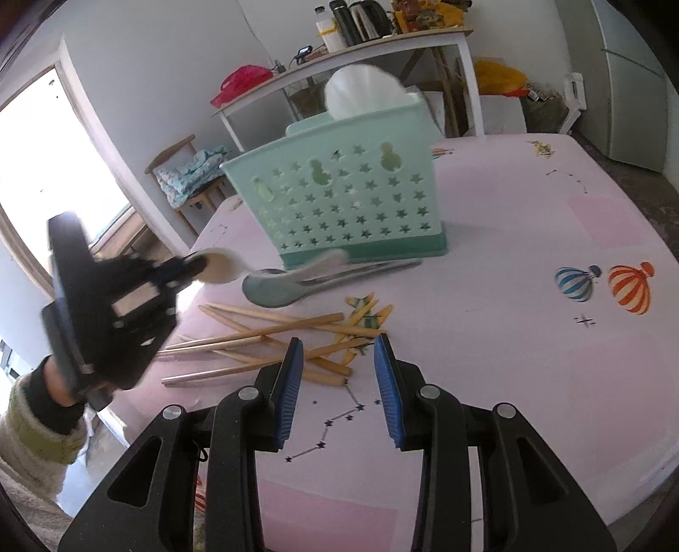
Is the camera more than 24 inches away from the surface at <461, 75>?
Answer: Yes.
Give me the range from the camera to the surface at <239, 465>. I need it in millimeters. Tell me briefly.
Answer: From where the picture was taken, the surface at <239, 465> is about 48 millimeters away.
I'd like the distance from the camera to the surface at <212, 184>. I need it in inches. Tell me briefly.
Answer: The camera is separated from the surface at <212, 184> by 45.3 inches.
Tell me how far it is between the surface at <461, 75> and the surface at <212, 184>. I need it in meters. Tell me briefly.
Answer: The Euclidean distance from the surface at <461, 75> to the surface at <212, 184> measures 1.646 meters.
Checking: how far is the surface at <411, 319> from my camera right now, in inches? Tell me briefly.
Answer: The depth of the surface at <411, 319> is 7.9 inches.
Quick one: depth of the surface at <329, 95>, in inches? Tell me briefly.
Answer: From the lens, the surface at <329, 95> is about 6.0 inches away.
